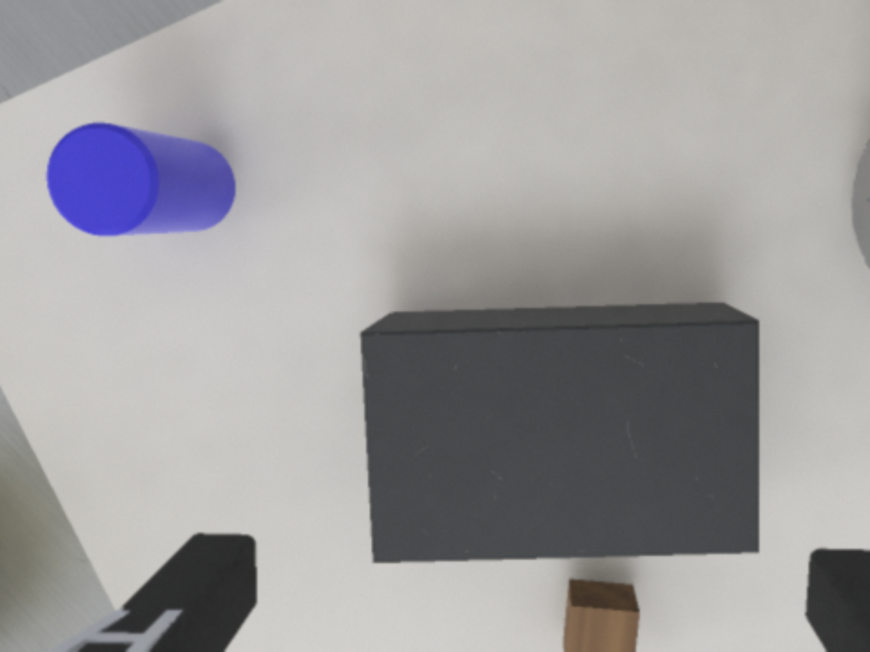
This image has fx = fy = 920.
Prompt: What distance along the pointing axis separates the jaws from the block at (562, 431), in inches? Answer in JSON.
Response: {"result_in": 2.8}

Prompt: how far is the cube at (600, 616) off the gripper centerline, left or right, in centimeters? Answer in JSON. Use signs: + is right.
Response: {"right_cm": 1.7}

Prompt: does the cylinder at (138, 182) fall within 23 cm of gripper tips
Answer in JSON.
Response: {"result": true}

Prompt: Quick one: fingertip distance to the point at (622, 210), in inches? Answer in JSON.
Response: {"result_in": 5.1}

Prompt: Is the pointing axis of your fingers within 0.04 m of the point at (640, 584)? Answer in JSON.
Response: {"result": false}

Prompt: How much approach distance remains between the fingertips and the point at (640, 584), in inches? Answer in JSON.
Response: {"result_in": 4.5}

